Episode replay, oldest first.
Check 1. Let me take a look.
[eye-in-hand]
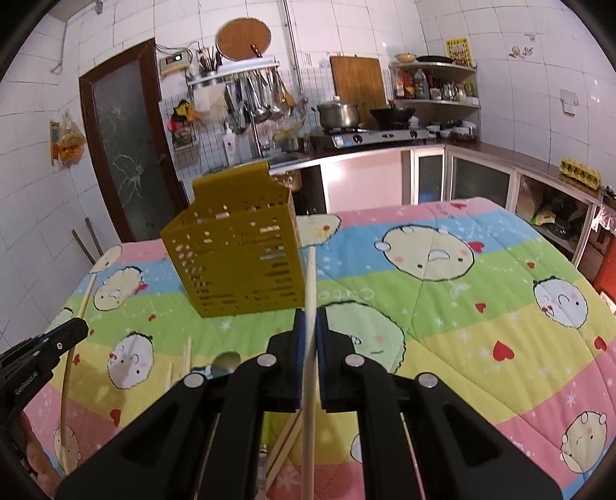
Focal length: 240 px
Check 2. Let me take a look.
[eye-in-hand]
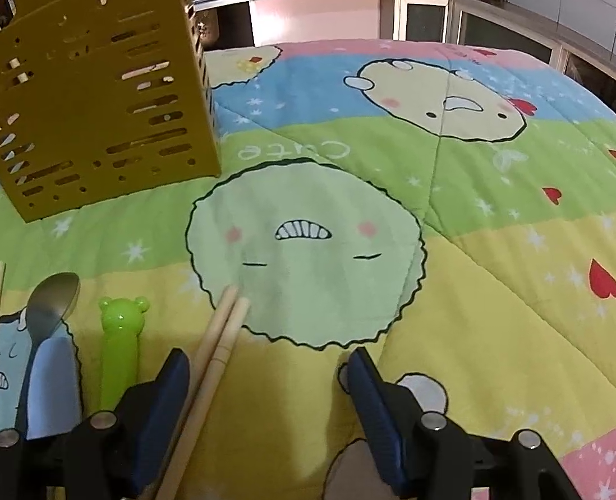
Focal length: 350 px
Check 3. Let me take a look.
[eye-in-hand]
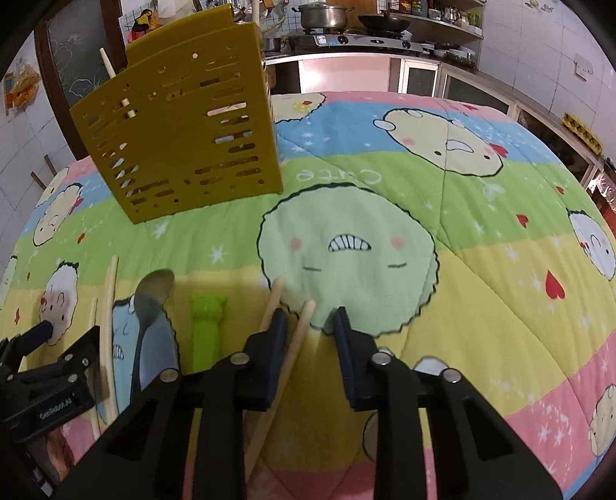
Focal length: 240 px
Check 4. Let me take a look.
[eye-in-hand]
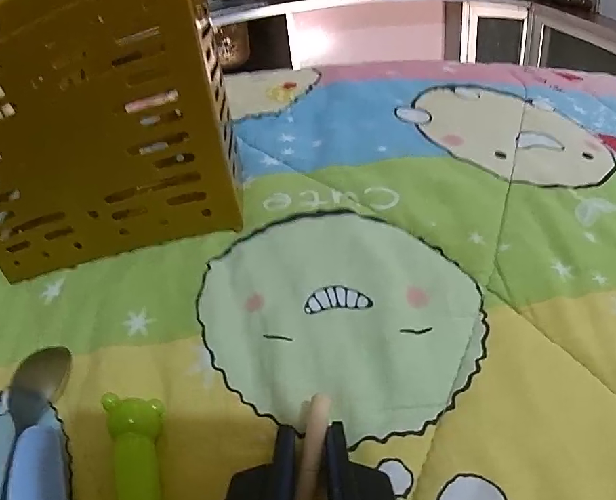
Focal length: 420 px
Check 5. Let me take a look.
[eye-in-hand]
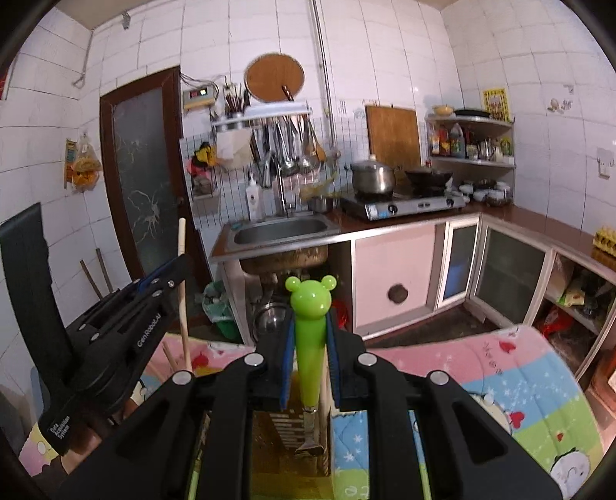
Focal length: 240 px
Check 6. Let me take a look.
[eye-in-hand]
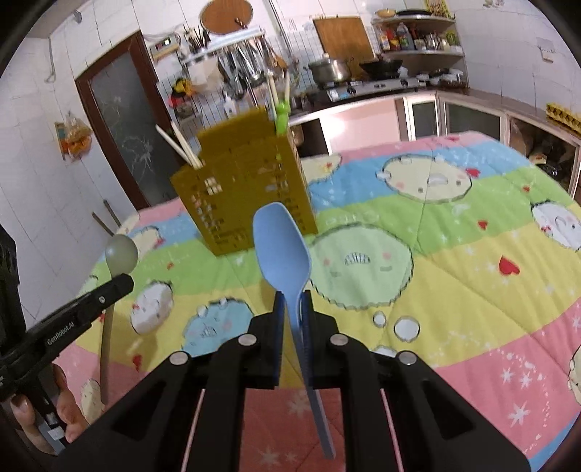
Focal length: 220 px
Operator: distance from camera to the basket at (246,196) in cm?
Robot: 25.4
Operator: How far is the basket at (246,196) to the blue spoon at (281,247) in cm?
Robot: 13.4
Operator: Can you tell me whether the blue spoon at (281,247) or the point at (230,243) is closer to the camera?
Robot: blue spoon at (281,247)
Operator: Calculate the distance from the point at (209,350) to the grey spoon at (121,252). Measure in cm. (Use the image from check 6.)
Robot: 12.7
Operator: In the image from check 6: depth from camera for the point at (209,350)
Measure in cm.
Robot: 19.4
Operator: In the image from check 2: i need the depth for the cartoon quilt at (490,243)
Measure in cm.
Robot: 15.7
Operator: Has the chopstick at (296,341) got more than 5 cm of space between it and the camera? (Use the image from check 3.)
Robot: yes
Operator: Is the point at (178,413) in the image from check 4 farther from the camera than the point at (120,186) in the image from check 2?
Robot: no
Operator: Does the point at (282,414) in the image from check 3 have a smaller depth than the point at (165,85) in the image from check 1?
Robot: yes
